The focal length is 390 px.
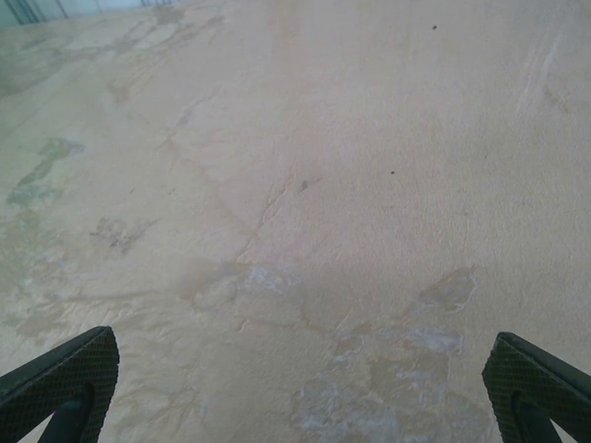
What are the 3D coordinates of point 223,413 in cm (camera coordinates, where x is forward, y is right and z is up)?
(14.1, -2.6, -7.0)

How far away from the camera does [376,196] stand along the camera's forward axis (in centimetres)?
19.3

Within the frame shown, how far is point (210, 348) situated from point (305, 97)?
166 mm

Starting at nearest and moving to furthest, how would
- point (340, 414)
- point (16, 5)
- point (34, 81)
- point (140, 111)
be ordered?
1. point (340, 414)
2. point (140, 111)
3. point (34, 81)
4. point (16, 5)

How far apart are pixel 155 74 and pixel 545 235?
27.2 cm

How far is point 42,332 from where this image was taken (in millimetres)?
170

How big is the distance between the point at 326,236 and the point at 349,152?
0.188ft

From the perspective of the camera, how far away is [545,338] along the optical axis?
14.3cm

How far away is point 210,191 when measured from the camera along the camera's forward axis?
20.9cm

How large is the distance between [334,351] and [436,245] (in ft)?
0.217

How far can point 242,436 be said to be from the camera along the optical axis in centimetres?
13.6

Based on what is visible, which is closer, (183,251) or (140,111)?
(183,251)

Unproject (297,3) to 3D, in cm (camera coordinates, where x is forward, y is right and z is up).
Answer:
(33.2, 0.2, 18.8)

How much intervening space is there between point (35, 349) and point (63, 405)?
10.2 cm

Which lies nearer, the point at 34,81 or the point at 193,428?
the point at 193,428

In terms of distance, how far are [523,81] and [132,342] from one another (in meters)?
0.258

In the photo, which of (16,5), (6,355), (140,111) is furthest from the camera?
(16,5)

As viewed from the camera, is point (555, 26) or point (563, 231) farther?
point (555, 26)

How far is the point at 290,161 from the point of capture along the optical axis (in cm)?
21.6

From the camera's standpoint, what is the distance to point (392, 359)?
0.145 meters

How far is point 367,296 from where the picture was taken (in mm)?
162

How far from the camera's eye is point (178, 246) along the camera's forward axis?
0.190m

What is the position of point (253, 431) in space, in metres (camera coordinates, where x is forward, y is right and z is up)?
(0.136, -0.015, -0.074)
